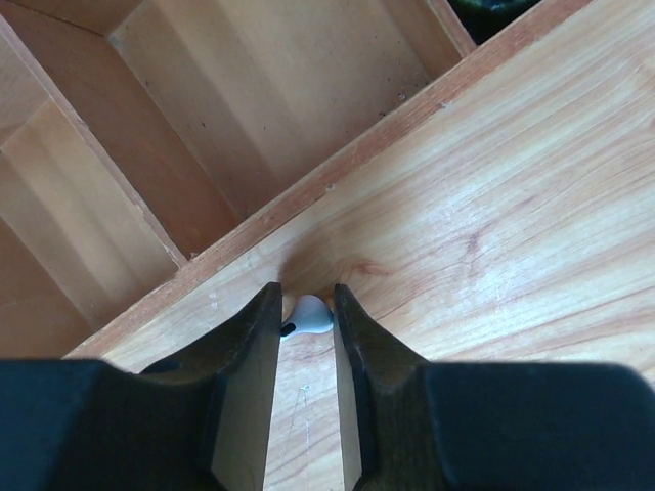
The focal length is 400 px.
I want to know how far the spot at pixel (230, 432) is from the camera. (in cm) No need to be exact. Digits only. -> 7
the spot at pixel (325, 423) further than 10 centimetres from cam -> Yes
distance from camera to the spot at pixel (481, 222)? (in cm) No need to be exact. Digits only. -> 14
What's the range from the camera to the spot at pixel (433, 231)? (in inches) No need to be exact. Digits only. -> 6
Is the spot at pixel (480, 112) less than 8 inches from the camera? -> Yes
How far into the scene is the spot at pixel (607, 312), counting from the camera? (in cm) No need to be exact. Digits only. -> 14
